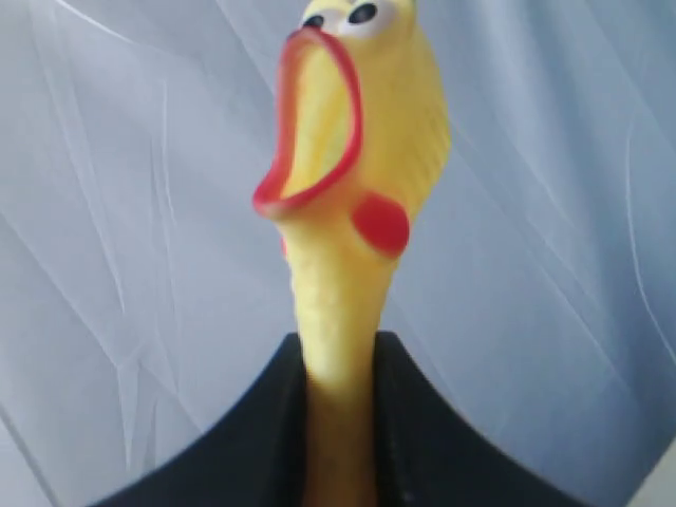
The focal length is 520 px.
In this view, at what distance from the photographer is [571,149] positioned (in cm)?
75.7

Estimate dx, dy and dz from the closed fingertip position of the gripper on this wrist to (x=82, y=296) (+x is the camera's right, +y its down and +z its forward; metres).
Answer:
(-0.237, 0.030, 0.366)

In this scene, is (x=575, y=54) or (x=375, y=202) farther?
(x=575, y=54)

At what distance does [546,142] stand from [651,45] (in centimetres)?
29.3

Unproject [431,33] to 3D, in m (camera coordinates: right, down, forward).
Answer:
(0.124, -0.258, 0.687)

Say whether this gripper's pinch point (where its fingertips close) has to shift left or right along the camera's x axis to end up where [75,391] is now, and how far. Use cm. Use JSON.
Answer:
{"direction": "left", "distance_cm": 23.6}

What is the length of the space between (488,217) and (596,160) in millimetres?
219

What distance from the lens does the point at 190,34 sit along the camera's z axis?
1.829 ft

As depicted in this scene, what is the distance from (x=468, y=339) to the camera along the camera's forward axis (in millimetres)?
649

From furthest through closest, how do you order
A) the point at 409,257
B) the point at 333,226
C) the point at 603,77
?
the point at 603,77, the point at 409,257, the point at 333,226

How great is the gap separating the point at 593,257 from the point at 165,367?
1.936 feet

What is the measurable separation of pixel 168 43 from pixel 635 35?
722mm

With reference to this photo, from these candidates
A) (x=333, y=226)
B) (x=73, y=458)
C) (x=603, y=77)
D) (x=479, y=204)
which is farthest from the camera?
(x=603, y=77)

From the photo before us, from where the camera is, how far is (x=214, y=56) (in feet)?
1.86

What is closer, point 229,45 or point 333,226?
point 333,226

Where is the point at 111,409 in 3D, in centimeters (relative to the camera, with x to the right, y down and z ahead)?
(-20.7, 16.5, 48.2)

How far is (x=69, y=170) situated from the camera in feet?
1.62

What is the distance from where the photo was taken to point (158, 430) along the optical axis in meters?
0.50

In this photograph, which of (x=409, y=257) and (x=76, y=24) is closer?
(x=76, y=24)

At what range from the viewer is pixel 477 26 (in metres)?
0.72

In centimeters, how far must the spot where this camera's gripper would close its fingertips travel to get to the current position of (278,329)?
45.1

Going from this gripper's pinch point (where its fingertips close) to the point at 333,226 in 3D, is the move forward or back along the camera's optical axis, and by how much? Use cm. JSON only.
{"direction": "back", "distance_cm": 2.0}

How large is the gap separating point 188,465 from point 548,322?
70.8cm

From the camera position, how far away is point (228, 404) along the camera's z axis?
0.53 m

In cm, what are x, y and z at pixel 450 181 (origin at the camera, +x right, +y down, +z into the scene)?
(14.7, -6.3, 67.0)

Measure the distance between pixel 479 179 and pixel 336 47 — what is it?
2.035 feet

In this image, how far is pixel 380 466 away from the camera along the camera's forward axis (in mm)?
94
